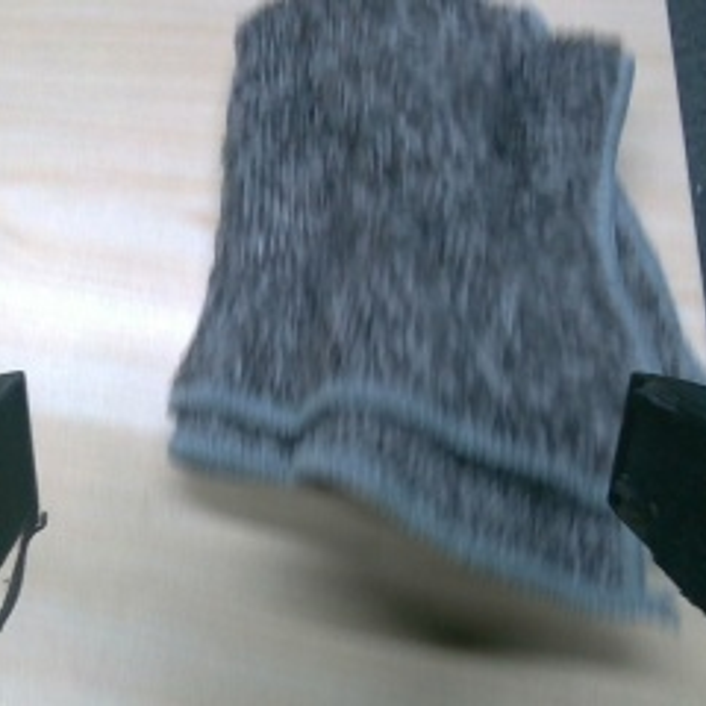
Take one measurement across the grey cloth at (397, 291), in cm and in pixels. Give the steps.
Physical span ≈ 11.7 cm
Endpoints: (212, 264), (681, 333)
Span in pixels = √((681 - 212)² + (333 - 264)²) = 474 px
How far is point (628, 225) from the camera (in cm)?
16.6
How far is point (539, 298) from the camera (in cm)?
14.0
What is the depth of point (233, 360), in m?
0.15
